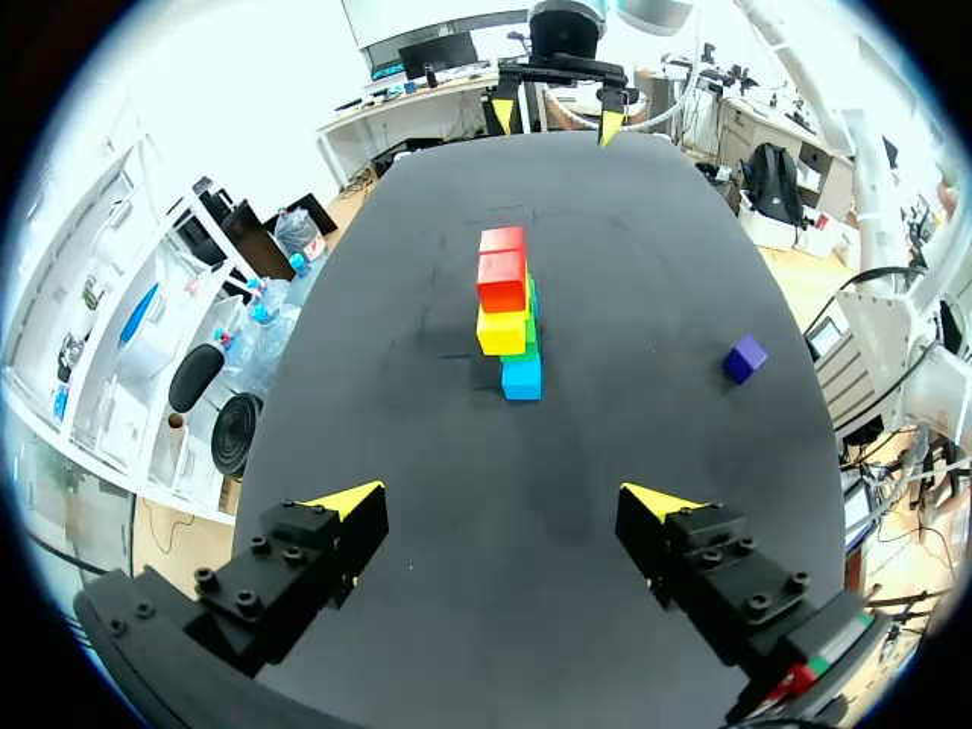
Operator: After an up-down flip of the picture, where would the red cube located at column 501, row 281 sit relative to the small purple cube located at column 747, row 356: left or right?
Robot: left
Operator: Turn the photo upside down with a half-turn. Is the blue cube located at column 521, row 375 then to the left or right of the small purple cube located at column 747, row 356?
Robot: right
